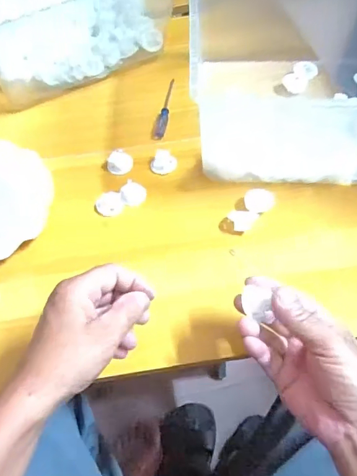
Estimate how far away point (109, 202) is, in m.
0.530
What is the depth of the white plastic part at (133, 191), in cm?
54.3
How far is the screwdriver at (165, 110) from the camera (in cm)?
62.0
